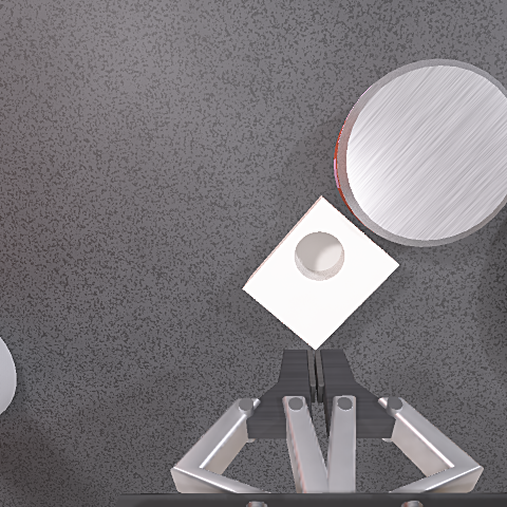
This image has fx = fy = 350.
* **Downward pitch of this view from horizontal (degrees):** 75
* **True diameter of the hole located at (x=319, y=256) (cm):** 3
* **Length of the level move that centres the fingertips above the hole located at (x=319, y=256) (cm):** 3
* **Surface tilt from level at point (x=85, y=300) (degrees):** 0
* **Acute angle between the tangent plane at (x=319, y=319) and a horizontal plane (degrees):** 0
